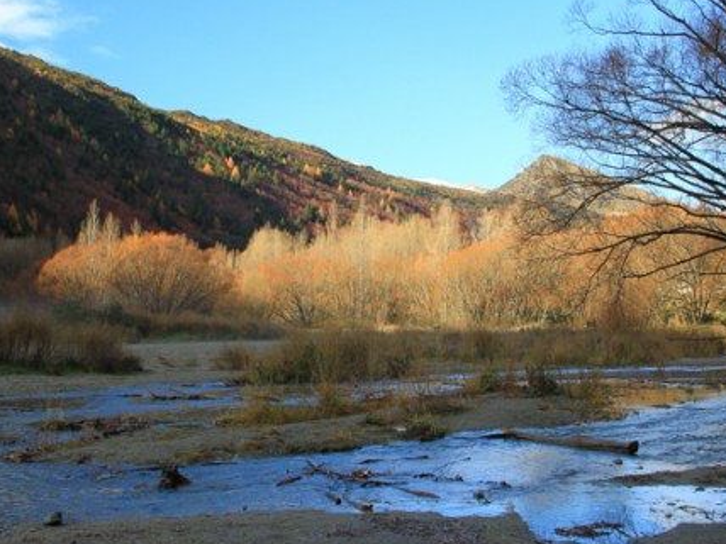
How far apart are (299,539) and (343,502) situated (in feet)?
5.43

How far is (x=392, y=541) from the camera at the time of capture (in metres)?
6.95

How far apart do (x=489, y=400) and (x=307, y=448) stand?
7160 millimetres

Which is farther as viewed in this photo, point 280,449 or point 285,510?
point 280,449

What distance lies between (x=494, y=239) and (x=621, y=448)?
57526mm

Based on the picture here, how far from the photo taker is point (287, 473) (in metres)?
10.3

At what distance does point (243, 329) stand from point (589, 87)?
43.7 m

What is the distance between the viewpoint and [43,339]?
27.5m

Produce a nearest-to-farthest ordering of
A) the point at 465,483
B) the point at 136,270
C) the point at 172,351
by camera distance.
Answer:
1. the point at 465,483
2. the point at 172,351
3. the point at 136,270

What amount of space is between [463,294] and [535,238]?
151ft

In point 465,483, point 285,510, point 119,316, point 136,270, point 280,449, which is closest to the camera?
point 285,510

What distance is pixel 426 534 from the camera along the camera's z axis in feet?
23.6

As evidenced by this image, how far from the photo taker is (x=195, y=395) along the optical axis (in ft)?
68.5

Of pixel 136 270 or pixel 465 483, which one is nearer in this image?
pixel 465 483

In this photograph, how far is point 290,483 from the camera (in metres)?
9.70

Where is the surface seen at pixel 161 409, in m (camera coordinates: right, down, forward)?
(-4.43, 3.02, 17.94)

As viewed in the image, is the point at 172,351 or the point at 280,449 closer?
the point at 280,449

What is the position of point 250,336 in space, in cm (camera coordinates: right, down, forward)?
(-754, 430, 5444)

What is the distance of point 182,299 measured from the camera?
64.5 m

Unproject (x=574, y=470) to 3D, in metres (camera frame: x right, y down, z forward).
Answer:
(2.66, 2.51, 10.46)

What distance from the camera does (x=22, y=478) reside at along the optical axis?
10.1 m

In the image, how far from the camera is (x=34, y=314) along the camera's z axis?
28.6m

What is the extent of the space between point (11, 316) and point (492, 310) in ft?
134
